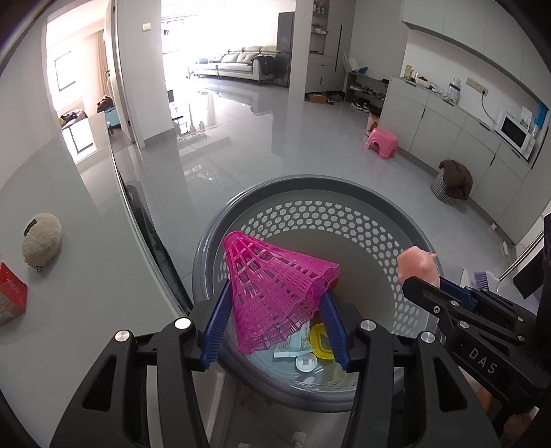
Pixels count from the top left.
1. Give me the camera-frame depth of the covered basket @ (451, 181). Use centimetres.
127.3 cm
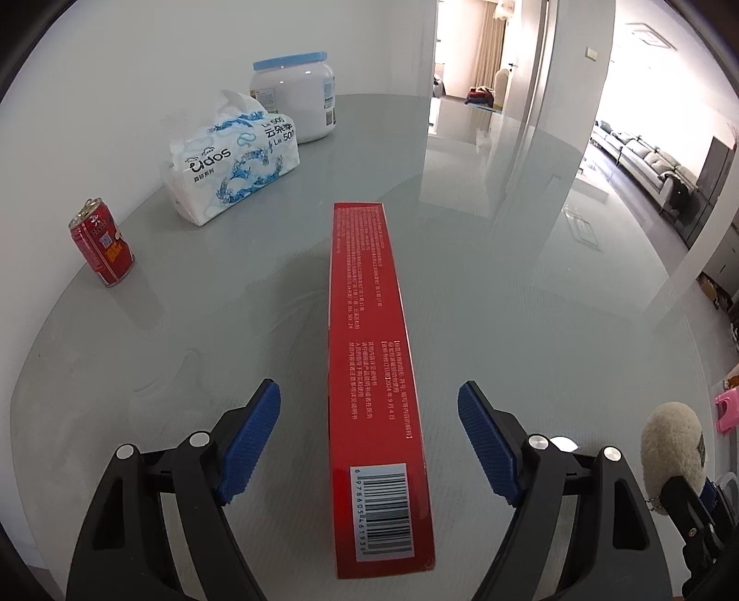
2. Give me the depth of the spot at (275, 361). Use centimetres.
17.0 cm
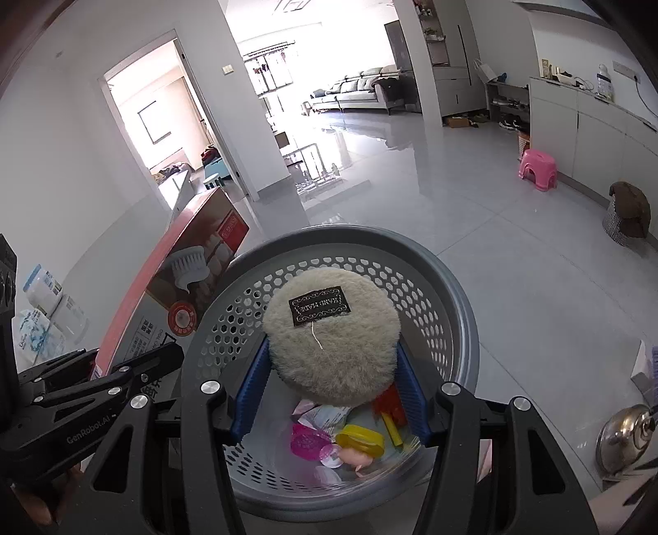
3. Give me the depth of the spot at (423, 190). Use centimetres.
160.4 cm
